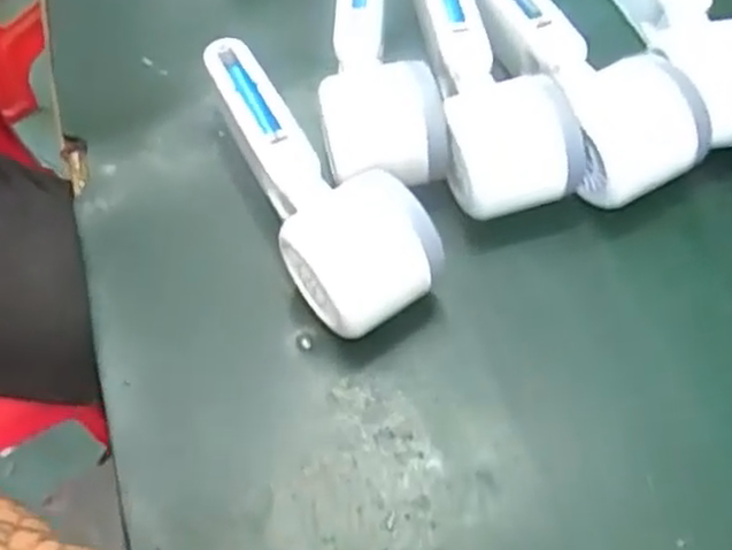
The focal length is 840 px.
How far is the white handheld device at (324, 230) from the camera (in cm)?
40.2
